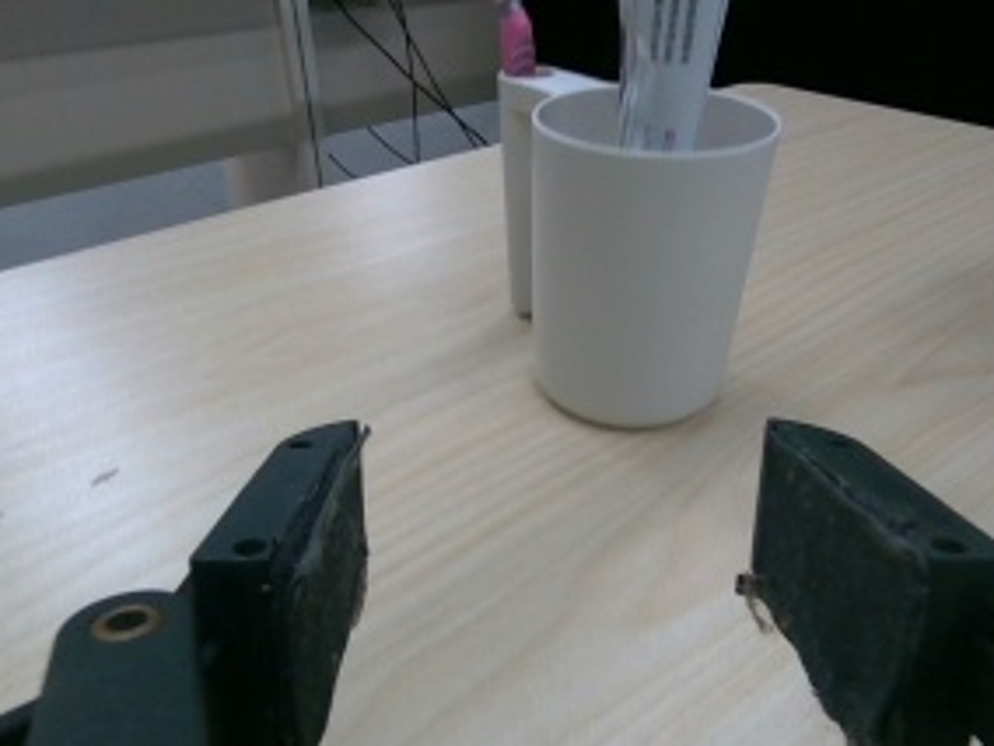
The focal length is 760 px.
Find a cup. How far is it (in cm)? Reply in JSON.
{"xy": [642, 215], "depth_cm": 21.5}
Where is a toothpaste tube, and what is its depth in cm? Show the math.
Pixel: (656, 96)
Edges: (624, 75), (708, 75)
Size in the image = 708 - 624 = 84 px
Real size: about 2.2 cm
Depth = focal length * real size / size in the image = 760 * 2.2 / 84 = 19.9 cm
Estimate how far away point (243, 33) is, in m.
1.177
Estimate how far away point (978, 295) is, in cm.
34.7
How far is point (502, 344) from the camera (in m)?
0.310
